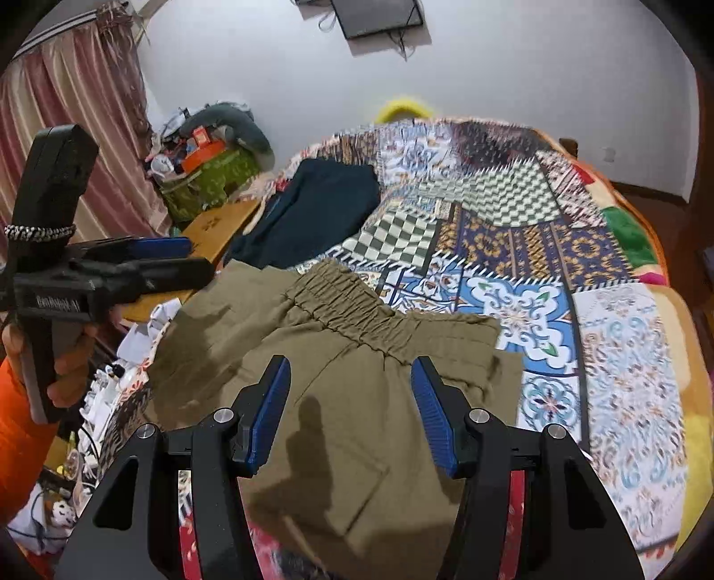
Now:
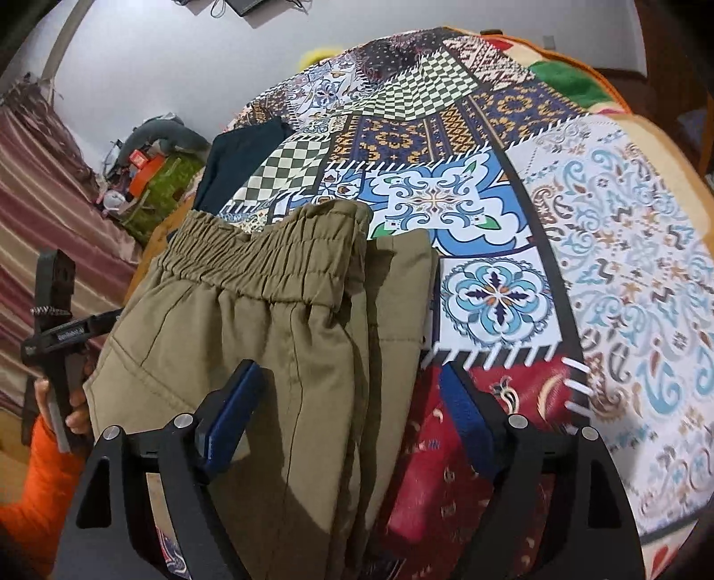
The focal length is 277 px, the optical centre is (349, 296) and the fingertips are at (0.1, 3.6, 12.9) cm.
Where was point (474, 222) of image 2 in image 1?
[541, 346]
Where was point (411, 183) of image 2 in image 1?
[500, 296]
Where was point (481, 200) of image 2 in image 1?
[547, 328]
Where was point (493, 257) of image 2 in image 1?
[550, 377]
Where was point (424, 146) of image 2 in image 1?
[508, 259]
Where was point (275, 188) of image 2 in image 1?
[383, 252]
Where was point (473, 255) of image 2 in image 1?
[538, 372]
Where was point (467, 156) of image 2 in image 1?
[541, 283]
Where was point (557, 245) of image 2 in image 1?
[590, 379]
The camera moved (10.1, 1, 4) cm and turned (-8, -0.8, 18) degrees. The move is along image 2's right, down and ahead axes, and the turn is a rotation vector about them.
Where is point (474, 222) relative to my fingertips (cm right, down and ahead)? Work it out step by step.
Same point in image 1: (541, 346)
Lens distortion: too large to triangulate
Estimated depth ≈ 17.1 cm
Right of the camera ≈ 8.6 cm
Down from the camera ≈ -5.0 cm
From the fingertips = (right, down, depth) − fingertips = (8.6, -5.0, 17.1) − (0.1, 3.6, 12.9) = (8.5, -8.6, 4.2) cm
Between the fingers? no
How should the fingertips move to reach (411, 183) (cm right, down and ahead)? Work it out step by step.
Same point in image 1: (500, 296)
Lens distortion: too large to triangulate
Estimated depth ≈ 22.5 cm
Right of the camera ≈ 5.4 cm
Down from the camera ≈ -9.9 cm
From the fingertips = (right, down, depth) − fingertips = (5.4, -9.9, 22.5) − (0.1, 3.6, 12.9) = (5.3, -13.5, 9.6) cm
Between the fingers? no
